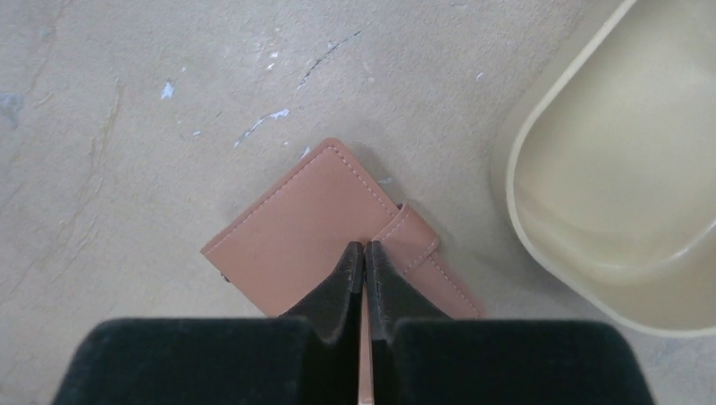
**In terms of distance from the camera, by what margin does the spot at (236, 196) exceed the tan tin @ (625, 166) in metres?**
0.031 m

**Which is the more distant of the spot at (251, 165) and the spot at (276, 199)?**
the spot at (251, 165)

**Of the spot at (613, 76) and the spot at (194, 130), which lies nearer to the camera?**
the spot at (613, 76)

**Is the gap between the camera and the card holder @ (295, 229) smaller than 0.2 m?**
yes

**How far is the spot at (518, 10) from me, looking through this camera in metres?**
0.151 m

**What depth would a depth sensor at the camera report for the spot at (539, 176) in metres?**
0.161 m

